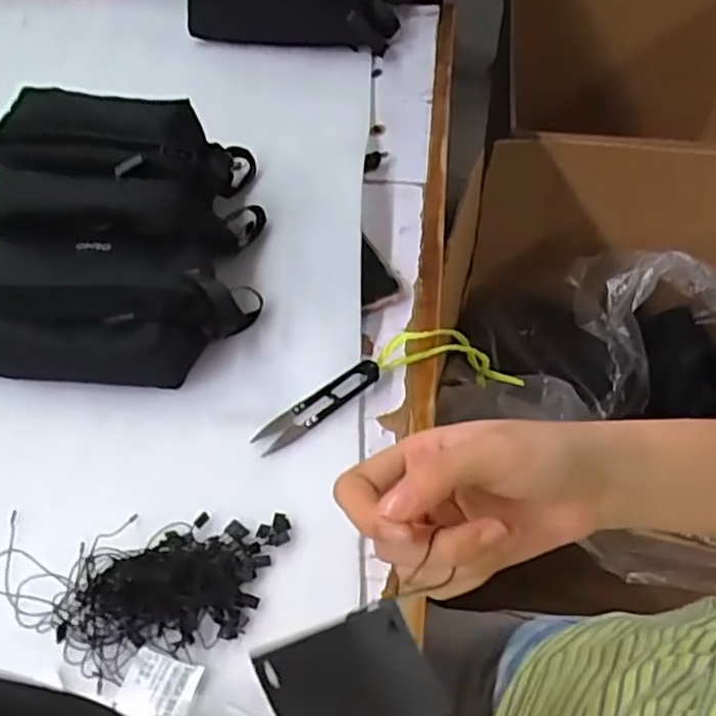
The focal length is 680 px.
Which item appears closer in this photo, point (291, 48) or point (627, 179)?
point (291, 48)

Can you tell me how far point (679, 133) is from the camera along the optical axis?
1.543 meters

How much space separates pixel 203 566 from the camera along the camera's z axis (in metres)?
0.403

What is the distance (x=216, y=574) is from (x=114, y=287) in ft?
0.703

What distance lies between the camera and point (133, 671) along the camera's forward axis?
37.5 centimetres

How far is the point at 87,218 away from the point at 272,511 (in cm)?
26.8

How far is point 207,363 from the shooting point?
0.523 m

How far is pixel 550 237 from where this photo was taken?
1.044 metres

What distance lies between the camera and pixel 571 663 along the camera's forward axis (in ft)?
1.332

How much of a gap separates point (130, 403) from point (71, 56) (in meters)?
0.523

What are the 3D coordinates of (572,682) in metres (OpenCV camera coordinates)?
(0.130, 0.196, 0.390)

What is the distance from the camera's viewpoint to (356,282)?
0.529 meters

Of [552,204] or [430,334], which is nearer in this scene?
[430,334]

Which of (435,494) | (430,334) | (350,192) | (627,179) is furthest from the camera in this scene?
(627,179)

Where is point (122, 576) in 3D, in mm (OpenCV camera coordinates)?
(-134, 125, 387)

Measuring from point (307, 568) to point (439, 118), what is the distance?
1.544ft

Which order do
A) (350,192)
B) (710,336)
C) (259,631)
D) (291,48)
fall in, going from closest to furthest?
(259,631) < (350,192) < (291,48) < (710,336)

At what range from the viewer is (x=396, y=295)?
54.6 centimetres

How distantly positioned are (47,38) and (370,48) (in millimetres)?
373

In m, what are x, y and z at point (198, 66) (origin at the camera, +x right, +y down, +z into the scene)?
(-0.176, -0.323, 0.792)

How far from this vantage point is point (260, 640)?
387 mm

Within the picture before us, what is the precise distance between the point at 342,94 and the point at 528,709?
0.637 meters
